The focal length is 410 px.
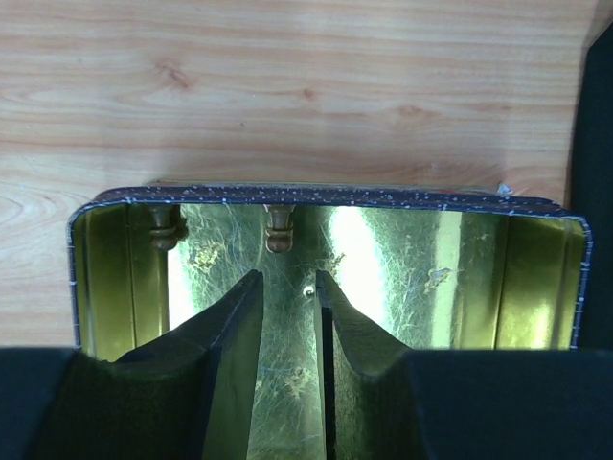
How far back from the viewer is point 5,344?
0.19 metres

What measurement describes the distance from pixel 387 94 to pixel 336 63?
0.03 m

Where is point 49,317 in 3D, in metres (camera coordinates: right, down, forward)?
(-0.120, 0.041, 0.191)

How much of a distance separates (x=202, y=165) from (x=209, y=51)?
0.05 meters

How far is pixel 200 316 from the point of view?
98 mm

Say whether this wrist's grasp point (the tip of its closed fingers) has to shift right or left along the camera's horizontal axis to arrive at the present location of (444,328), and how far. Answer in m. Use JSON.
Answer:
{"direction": "right", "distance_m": 0.071}

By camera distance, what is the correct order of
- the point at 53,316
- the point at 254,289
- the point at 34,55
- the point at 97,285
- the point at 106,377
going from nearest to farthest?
the point at 106,377 → the point at 254,289 → the point at 97,285 → the point at 34,55 → the point at 53,316

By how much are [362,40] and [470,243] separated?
100mm

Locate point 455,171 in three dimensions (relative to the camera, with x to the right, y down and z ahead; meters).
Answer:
(0.067, -0.026, 0.184)

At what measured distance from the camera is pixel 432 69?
0.17 metres

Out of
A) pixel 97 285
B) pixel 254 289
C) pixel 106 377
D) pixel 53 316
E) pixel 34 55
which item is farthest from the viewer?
pixel 53 316

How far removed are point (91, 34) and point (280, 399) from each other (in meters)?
0.18

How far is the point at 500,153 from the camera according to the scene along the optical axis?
183mm

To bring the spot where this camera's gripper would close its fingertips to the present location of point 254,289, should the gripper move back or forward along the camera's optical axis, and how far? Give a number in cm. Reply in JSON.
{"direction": "back", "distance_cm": 2.7}

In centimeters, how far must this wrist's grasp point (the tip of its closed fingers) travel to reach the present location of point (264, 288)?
4.1

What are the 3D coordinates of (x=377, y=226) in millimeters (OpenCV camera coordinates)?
(32, -2, 184)

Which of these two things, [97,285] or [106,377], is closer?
[106,377]

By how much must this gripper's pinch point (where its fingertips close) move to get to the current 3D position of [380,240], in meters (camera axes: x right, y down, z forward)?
(0.040, -0.014, 0.036)

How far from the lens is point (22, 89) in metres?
0.17

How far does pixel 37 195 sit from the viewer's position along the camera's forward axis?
0.18m

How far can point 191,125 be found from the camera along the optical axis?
177 mm

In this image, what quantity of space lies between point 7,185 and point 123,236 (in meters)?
0.07

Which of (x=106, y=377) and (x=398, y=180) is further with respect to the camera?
(x=398, y=180)

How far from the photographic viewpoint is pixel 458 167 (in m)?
0.18

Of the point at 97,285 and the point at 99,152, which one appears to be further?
the point at 99,152

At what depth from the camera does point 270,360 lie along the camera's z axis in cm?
19.4

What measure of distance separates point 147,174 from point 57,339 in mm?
91
